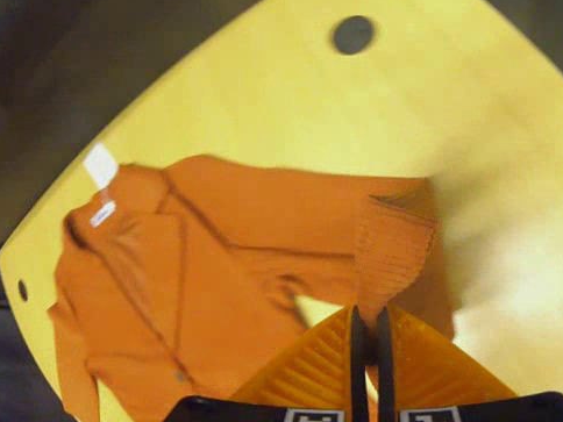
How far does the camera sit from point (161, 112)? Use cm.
It's roughly 49.3 cm from the lens.
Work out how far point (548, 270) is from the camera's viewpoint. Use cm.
Roughly 25.9 cm from the viewpoint.
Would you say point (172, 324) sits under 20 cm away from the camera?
No.
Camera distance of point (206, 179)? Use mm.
Depth: 420 mm.
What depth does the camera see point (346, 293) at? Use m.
Point (346, 293) sits about 0.342 m away.
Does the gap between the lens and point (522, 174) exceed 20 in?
No.
